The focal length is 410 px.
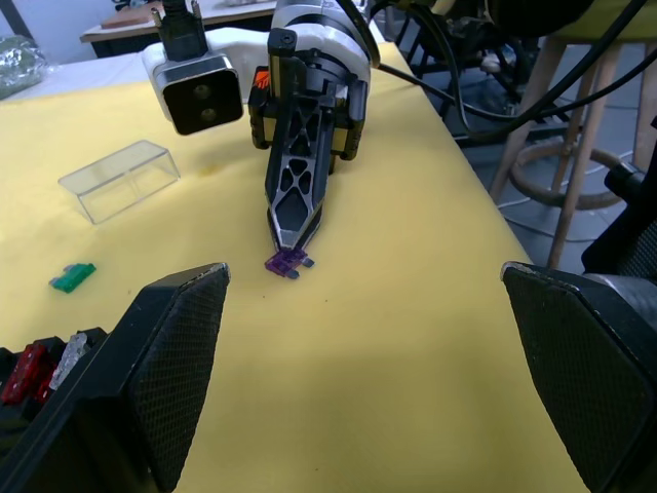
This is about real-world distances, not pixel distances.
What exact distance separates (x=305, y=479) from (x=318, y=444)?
0.036ft

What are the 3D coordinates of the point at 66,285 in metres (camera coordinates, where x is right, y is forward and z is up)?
(-0.135, 0.203, -0.020)

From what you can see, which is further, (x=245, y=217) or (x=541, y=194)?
(x=541, y=194)

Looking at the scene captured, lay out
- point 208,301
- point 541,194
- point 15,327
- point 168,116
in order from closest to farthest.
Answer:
point 208,301 → point 15,327 → point 168,116 → point 541,194

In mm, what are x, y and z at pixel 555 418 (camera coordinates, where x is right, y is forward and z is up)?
(45, 79, -34)

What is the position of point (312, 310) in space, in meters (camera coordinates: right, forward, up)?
(-0.008, 0.171, -0.028)

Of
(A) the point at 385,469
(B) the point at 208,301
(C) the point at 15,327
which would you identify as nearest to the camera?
(B) the point at 208,301

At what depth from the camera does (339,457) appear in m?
0.12

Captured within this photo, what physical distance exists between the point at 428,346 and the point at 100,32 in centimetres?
127.6

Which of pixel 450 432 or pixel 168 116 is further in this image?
pixel 168 116

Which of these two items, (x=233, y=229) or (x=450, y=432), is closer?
(x=450, y=432)

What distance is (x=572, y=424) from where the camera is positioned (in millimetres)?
74

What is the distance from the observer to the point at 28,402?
0.12m

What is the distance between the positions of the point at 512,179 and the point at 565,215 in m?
0.20

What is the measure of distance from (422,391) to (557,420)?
5.7cm

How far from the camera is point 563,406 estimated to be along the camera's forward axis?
0.251ft

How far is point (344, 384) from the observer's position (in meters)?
0.14

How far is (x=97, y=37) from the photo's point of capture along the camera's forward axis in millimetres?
1048

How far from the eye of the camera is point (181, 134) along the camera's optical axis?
0.804 ft

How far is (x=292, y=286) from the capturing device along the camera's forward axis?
0.604 feet

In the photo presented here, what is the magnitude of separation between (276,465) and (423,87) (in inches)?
13.21

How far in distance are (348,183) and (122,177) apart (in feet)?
0.52

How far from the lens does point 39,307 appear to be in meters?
0.20
